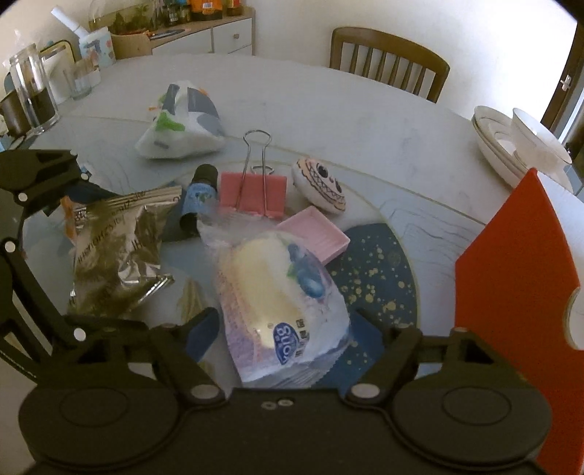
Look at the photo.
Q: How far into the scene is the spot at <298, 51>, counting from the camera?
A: 93.4 centimetres
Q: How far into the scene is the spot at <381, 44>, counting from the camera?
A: 74.2 centimetres
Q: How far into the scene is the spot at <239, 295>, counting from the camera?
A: 11.4 centimetres
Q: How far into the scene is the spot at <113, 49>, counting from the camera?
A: 49.8 centimetres
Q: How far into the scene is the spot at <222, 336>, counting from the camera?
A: 15.6 centimetres
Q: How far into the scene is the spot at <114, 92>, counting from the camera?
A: 37.7 centimetres
